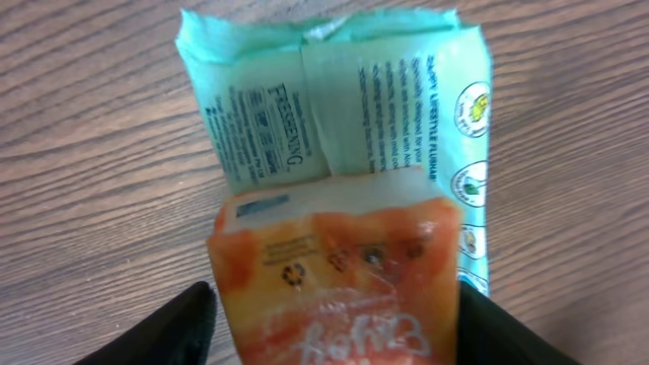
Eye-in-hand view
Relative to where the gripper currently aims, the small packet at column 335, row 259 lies 0.3 cm right and 2.8 cm up.
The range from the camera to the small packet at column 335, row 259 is 6.9 cm.
